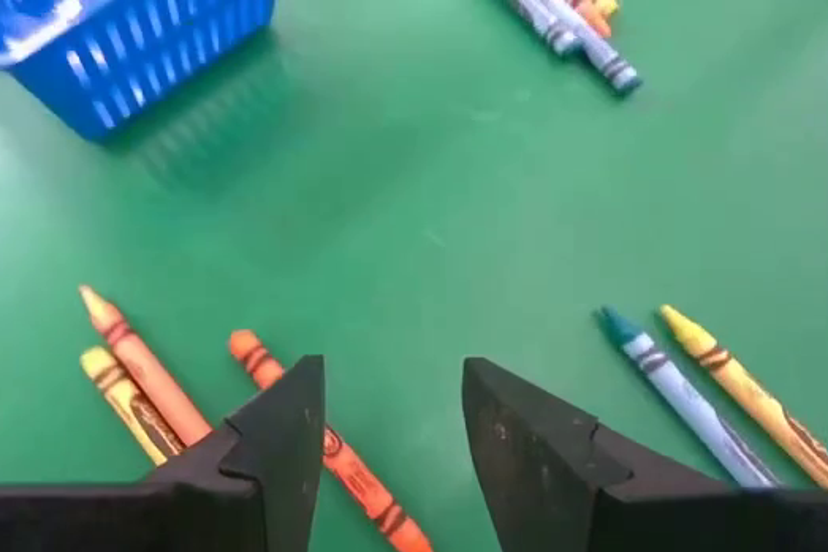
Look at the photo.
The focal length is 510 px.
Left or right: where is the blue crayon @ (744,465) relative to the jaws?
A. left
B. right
B.
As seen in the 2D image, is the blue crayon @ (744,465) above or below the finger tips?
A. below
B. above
A.
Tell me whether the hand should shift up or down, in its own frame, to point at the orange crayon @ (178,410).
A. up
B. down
B.
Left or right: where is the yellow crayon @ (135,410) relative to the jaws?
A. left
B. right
A.
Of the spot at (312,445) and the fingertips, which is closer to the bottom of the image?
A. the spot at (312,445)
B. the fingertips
A.
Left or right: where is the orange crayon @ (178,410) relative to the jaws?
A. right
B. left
B.
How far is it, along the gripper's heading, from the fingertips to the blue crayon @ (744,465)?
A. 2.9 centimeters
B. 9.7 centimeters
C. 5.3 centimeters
A.
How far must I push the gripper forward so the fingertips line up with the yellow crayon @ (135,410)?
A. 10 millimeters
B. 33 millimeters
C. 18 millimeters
B.
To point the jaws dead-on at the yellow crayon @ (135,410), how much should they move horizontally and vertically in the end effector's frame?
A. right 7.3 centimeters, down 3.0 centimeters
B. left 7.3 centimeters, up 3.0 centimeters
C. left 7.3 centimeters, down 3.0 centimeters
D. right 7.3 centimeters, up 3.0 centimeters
C.
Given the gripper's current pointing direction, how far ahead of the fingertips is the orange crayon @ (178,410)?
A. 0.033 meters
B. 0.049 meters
A.
